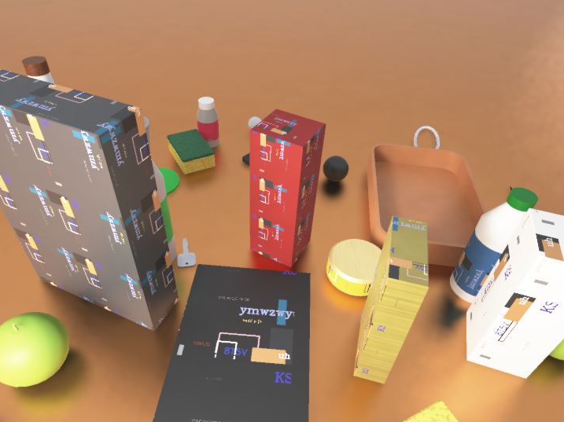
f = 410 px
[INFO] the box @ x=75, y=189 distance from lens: 38.8 centimetres
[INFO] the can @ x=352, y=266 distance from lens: 56.6 centimetres
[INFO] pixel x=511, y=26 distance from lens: 157.2 centimetres
